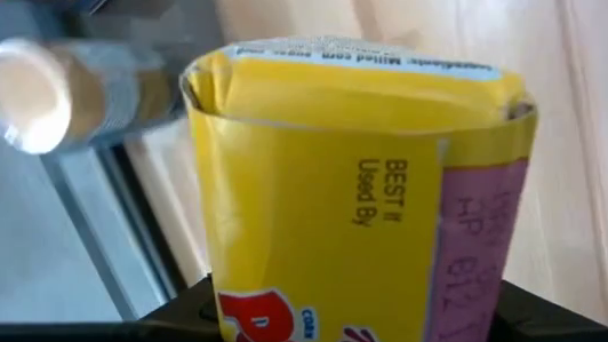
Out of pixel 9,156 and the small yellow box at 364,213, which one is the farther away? pixel 9,156
